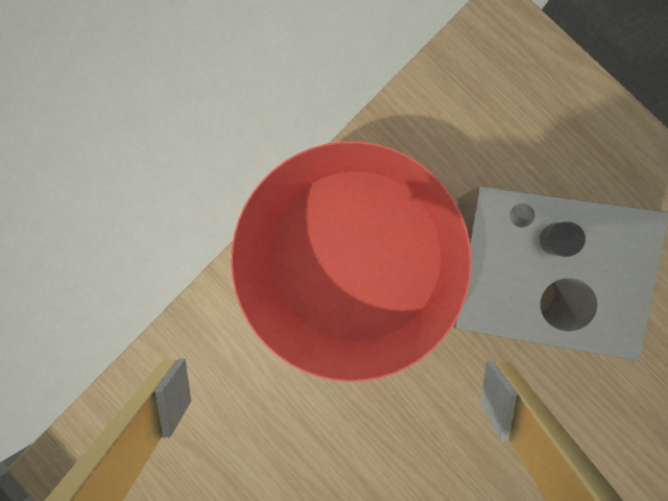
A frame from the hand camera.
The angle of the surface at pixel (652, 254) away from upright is 90°.
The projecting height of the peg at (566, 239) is 1.2 cm.
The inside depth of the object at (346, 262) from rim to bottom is 8.8 cm.
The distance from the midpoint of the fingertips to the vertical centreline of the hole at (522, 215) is 13.7 cm.
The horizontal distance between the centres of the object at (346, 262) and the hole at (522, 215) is 13.0 cm.
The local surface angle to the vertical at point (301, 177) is 1°.
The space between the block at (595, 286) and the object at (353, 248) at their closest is 0.5 cm.
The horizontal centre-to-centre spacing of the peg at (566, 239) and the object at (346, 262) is 15.0 cm.
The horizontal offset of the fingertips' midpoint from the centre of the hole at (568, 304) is 15.3 cm.
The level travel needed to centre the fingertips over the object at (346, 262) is 3.4 cm.
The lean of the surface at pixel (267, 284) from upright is 1°.
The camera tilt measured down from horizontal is 83°.
